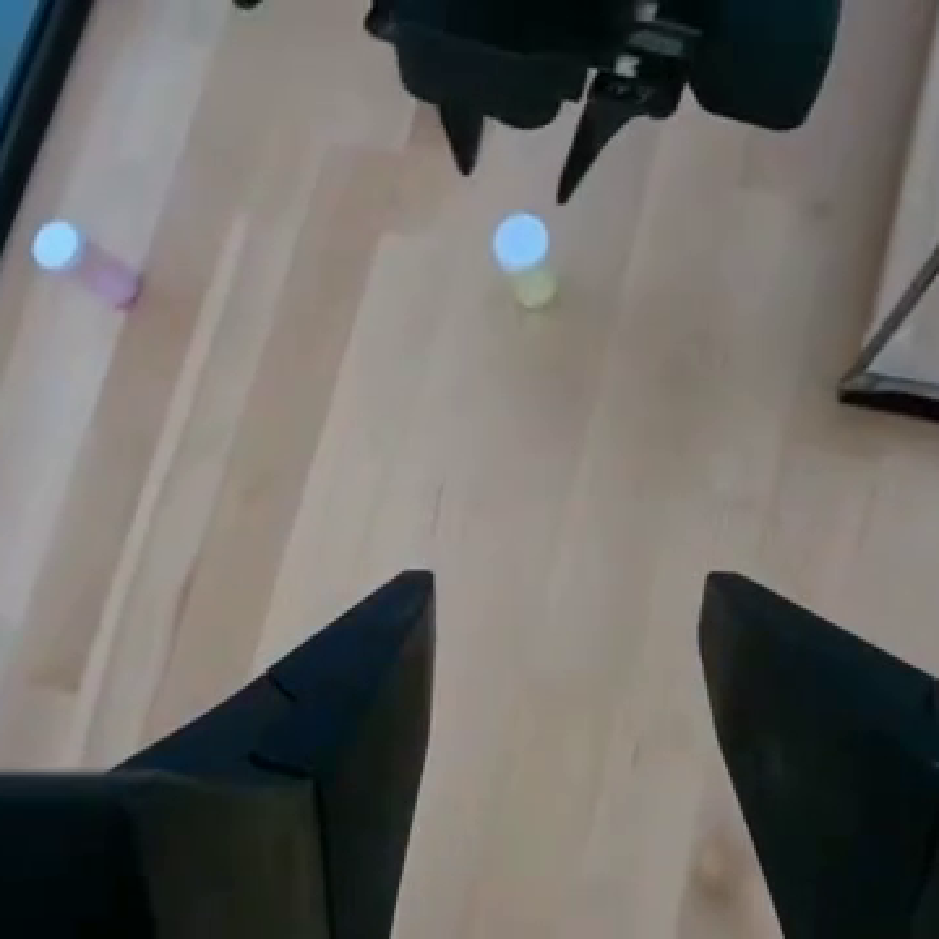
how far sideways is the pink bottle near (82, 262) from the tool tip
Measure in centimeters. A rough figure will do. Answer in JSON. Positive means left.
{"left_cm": 23}

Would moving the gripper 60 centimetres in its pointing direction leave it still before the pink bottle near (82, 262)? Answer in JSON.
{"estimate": false}

